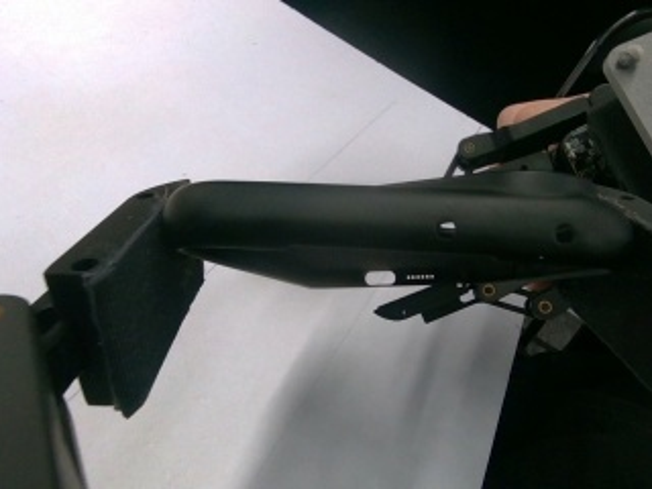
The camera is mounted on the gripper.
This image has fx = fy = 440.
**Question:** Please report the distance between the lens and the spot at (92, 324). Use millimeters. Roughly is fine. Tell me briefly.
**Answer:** The camera sees the spot at (92, 324) at a depth of 72 mm.

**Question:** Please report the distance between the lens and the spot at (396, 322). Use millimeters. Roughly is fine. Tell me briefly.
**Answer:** The camera sees the spot at (396, 322) at a depth of 296 mm.

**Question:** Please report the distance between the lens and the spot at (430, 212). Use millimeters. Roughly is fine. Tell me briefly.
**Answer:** The camera sees the spot at (430, 212) at a depth of 77 mm.

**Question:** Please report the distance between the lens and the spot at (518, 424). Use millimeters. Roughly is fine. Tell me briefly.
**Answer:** The camera sees the spot at (518, 424) at a depth of 281 mm.

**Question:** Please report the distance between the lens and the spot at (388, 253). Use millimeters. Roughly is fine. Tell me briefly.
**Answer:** The camera sees the spot at (388, 253) at a depth of 80 mm.

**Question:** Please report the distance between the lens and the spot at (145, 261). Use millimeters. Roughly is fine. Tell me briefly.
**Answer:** The camera sees the spot at (145, 261) at a depth of 83 mm.

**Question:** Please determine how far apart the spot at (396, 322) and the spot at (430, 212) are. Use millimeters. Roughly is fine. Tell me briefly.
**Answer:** The distance separating the spot at (396, 322) and the spot at (430, 212) is roughly 228 mm.

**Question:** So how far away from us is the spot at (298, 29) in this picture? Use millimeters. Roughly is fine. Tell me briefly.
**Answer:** The camera is separated from the spot at (298, 29) by 507 mm.

